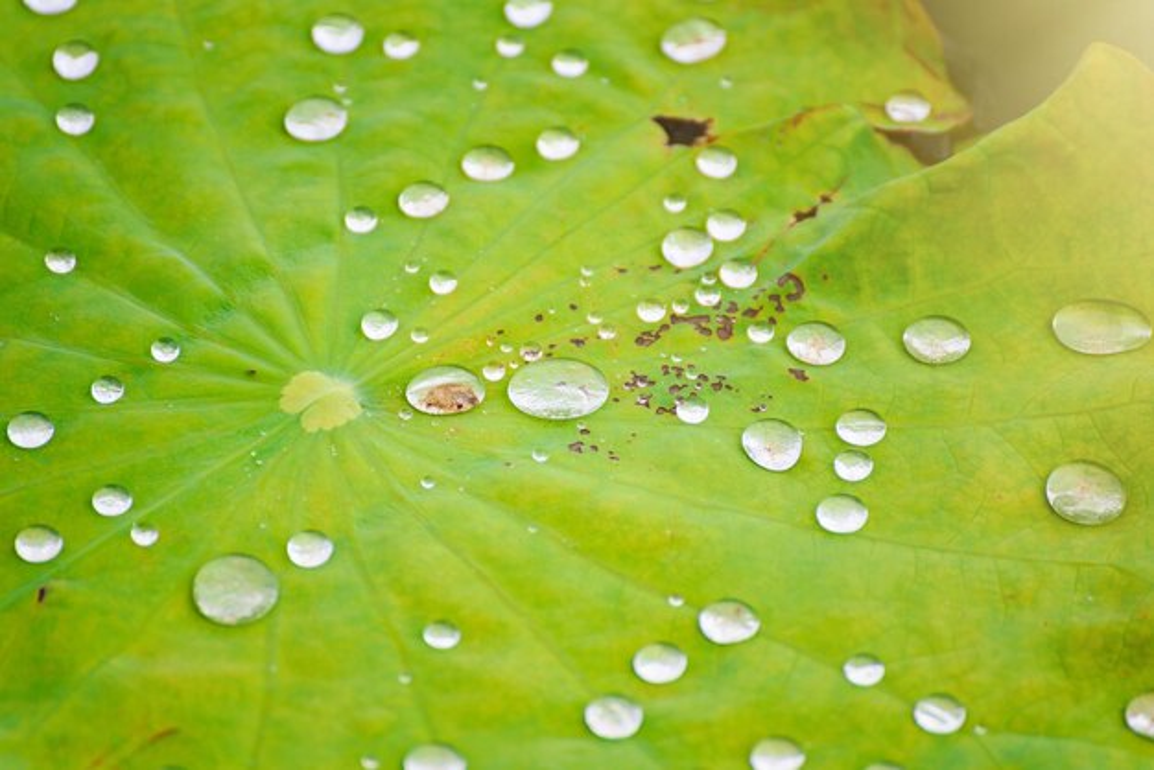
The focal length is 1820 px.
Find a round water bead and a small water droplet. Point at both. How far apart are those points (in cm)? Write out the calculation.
Round water bead: at (557, 389), depth ≈ 22.5 cm
Small water droplet: at (1101, 326), depth ≈ 22.6 cm
Offset across the image ≈ 6.8 cm
Depth offset = 22.6 - 22.5 = 0.1 cm
Straight-line distance = √(offset across the image² + depth offset²) = √(6.8² + 0.1²) = 6.8 cm
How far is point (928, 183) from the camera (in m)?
0.240
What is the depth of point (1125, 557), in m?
0.212
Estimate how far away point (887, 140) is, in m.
0.263
